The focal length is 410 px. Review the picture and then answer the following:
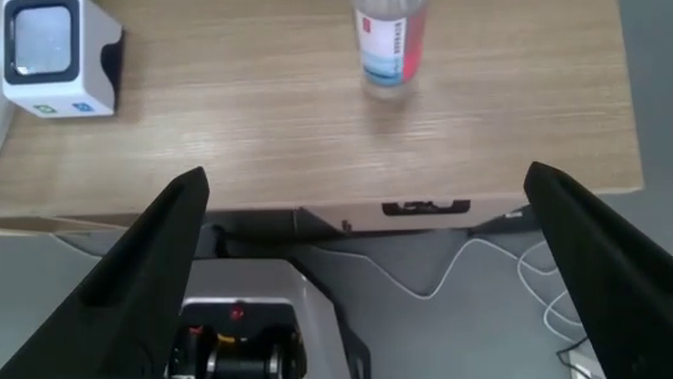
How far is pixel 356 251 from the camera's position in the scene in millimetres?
1137

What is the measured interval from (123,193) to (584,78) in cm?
49.1

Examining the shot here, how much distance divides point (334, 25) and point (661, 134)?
106.9 cm

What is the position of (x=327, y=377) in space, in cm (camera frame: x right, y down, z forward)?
(-1.9, 40.0, 85.8)

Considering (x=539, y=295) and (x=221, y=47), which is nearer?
(x=221, y=47)

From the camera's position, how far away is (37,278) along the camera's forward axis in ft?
3.883

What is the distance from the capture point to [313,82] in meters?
0.438

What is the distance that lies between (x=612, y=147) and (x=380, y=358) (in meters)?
0.847

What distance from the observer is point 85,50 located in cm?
41.2

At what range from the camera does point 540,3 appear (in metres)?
0.431

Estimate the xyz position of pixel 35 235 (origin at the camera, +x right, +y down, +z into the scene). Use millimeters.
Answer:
(-906, 139, 1213)

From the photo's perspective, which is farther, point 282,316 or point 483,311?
point 483,311

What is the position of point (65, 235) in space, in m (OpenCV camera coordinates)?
(-0.803, 0.137, 1.194)

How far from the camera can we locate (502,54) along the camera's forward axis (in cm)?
42.5

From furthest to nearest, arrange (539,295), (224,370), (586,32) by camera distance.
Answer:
1. (539,295)
2. (224,370)
3. (586,32)

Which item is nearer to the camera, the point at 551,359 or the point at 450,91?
the point at 450,91

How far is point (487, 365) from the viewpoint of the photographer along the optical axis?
103.9cm

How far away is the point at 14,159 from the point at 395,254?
2.877 ft

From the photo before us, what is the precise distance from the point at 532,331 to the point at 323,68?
94.0 centimetres

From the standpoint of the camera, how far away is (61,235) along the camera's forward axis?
1.196 m

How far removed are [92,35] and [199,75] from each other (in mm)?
111

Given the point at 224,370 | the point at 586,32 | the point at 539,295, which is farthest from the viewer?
the point at 539,295

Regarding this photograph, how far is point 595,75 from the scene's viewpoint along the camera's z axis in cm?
41.3
